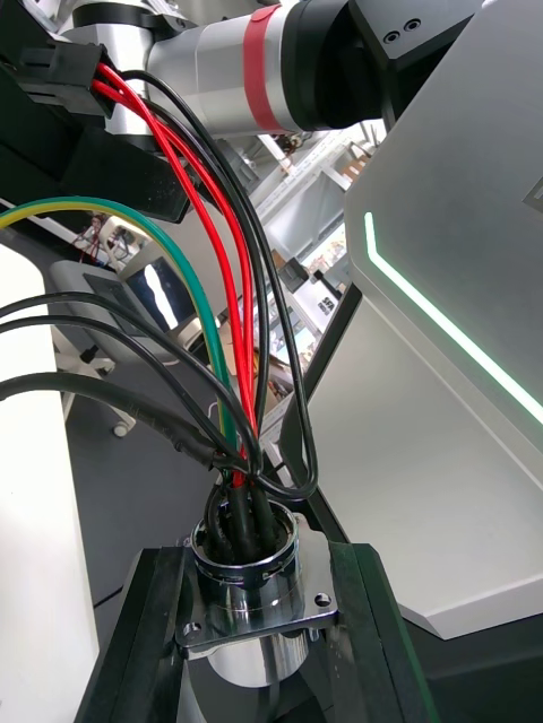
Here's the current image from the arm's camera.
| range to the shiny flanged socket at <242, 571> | 3.7 inches |
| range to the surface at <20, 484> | 20.3 inches |
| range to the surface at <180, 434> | 3.9 inches |
